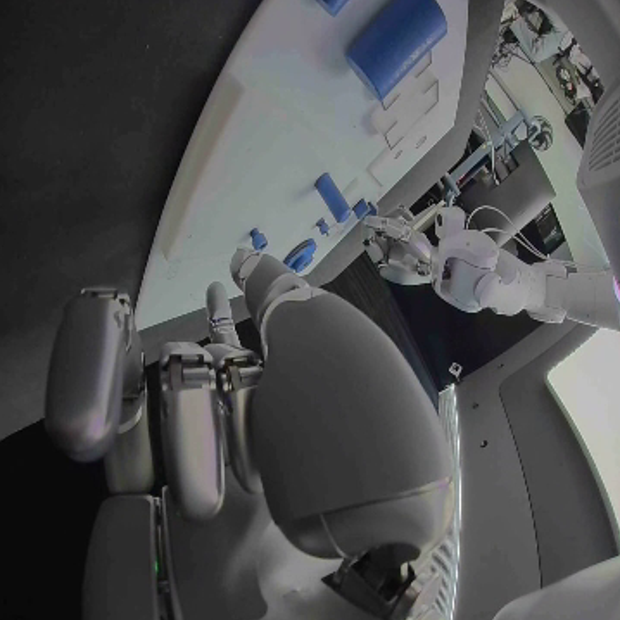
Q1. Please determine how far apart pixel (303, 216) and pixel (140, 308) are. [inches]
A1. 7.0 inches.

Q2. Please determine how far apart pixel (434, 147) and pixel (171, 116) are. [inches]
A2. 17.9 inches.

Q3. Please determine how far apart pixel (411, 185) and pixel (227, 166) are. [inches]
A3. 19.9 inches.

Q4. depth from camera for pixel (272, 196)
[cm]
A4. 16.4 centimetres.

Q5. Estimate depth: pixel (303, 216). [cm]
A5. 24.1 centimetres.

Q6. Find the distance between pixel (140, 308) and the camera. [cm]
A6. 16.8 centimetres.

